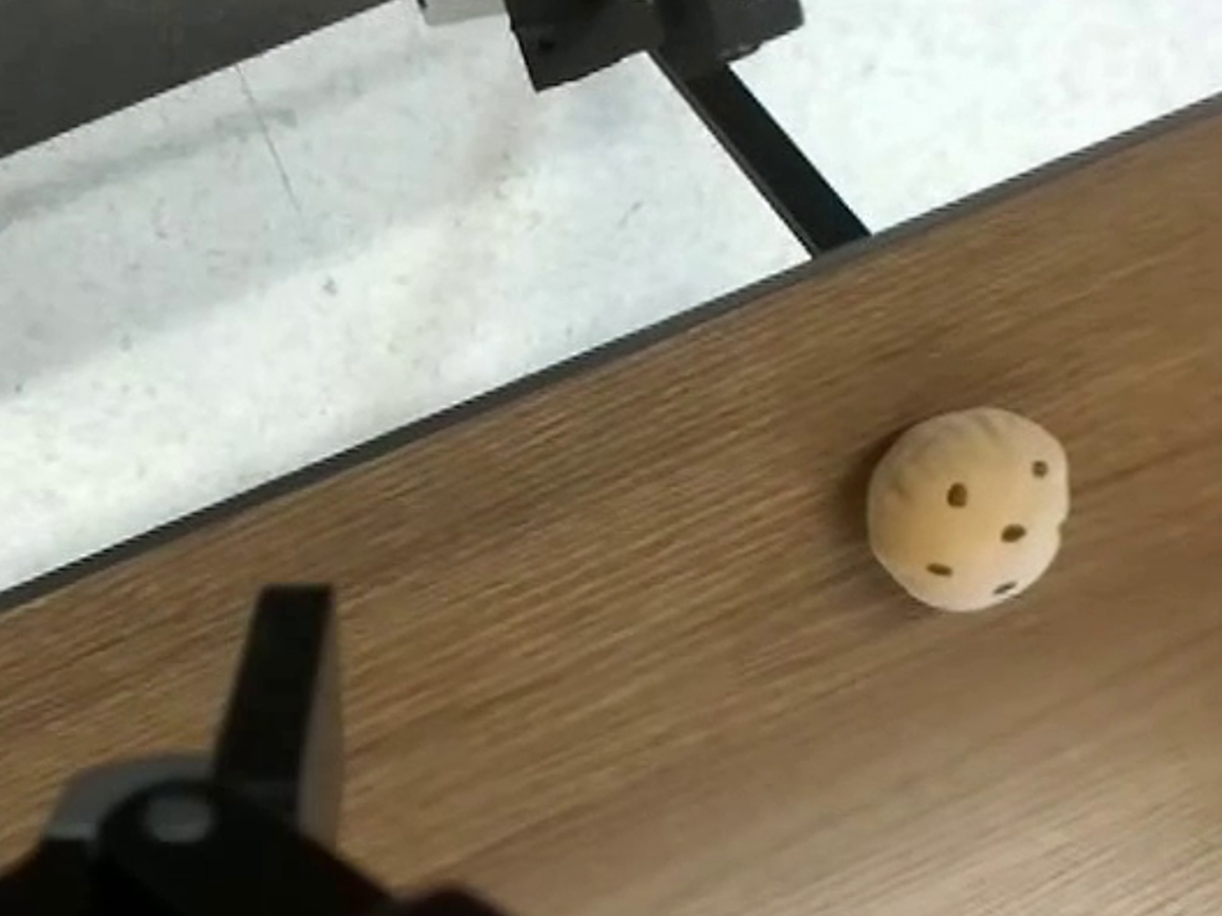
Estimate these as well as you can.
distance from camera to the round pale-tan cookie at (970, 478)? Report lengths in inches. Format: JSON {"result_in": 16}
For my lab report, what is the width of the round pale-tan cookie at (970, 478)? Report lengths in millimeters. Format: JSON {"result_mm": 48}
